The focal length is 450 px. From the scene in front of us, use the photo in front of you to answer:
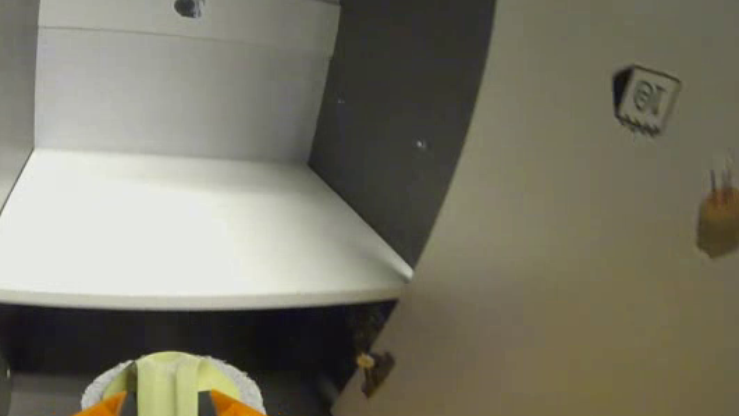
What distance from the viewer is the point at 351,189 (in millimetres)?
515

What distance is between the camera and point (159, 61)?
1.454 feet

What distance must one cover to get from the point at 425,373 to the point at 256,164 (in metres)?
0.367

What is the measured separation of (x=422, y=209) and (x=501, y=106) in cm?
13.6

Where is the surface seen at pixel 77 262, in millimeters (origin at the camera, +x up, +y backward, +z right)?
(-47, -260, -200)

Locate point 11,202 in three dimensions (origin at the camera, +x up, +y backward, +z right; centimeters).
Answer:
(0.2, -29.2, -30.3)

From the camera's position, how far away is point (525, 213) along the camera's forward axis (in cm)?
28.7

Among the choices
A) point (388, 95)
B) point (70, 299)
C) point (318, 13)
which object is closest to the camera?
point (70, 299)

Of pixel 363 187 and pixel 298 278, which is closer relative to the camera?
pixel 298 278

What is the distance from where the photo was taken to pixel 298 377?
0.469 metres

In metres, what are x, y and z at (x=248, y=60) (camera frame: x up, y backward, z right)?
(0.203, -0.499, -0.136)

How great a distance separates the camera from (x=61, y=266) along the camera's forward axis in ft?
0.817

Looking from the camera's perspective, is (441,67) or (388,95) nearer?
(441,67)

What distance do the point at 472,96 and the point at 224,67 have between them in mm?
306

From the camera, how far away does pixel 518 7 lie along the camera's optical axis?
277 mm

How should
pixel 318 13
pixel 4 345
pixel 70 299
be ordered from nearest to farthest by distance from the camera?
pixel 70 299 → pixel 4 345 → pixel 318 13

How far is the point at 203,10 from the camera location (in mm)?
441

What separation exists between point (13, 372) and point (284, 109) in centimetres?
47.4

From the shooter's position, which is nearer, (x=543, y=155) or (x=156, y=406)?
(x=156, y=406)

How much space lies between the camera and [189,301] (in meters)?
0.280

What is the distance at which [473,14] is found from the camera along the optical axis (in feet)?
1.089

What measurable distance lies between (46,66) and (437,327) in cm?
49.8

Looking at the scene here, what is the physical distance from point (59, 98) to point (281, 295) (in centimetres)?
36.5
